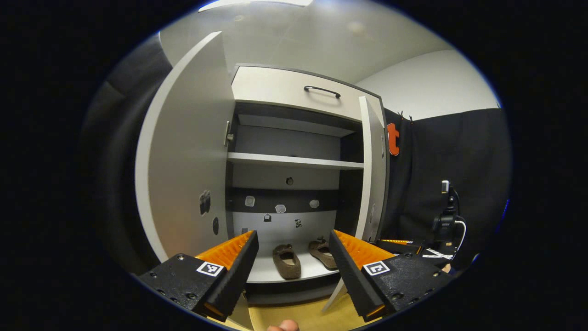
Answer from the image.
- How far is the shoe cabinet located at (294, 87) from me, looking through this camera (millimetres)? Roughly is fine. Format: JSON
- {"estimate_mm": 371}
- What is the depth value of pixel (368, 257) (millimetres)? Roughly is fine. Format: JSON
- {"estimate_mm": 79}
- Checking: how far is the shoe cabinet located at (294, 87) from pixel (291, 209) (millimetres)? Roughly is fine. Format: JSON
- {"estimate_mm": 534}
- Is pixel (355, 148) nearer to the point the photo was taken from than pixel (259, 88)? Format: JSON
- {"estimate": false}
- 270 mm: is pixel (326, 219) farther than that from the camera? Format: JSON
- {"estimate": true}
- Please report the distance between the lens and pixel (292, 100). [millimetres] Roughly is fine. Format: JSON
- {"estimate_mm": 366}
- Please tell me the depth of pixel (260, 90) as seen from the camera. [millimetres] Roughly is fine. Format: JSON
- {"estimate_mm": 345}
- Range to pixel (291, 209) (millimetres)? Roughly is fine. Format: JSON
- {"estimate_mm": 615}
